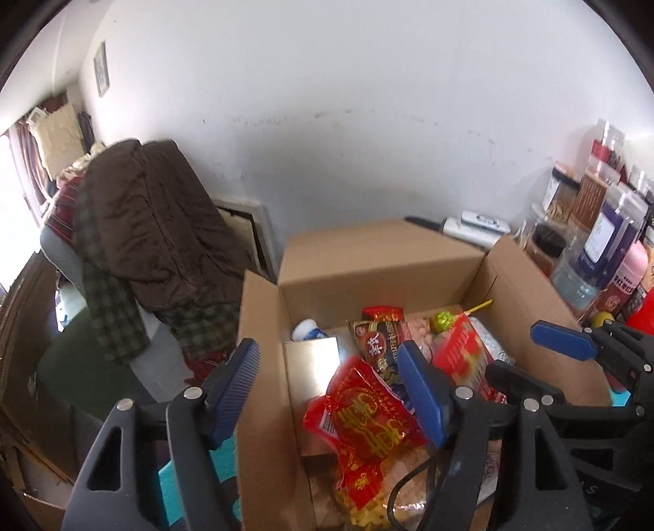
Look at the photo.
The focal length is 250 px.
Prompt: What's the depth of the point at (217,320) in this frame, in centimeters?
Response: 62.6 cm

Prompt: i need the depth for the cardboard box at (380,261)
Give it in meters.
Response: 0.248 m

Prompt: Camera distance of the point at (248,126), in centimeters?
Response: 55.0 cm

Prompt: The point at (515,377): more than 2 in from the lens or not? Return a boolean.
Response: true

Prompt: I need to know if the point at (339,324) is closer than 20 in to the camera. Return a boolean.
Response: true

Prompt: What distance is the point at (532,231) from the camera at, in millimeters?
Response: 271 mm

